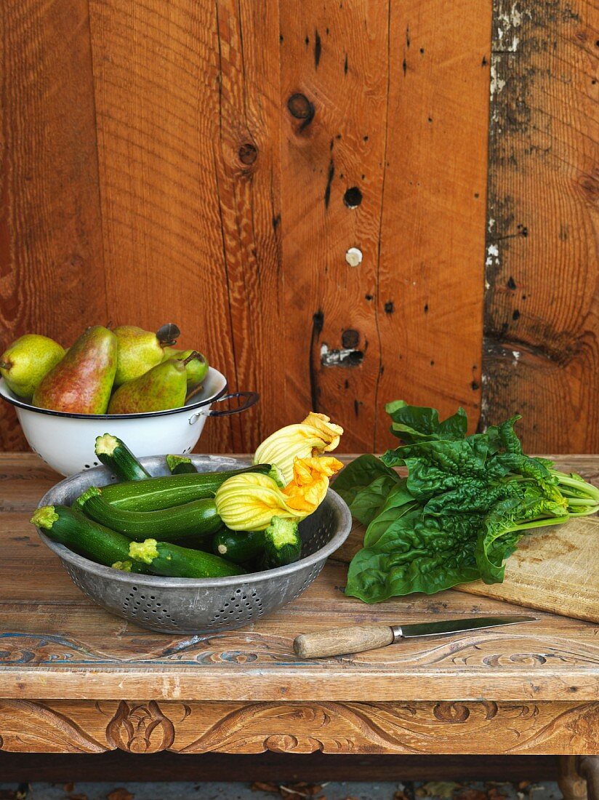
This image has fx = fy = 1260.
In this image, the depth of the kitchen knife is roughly 1.11 m.
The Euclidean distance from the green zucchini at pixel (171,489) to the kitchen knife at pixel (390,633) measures 0.24 m.
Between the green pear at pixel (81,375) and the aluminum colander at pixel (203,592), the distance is 0.35 m.
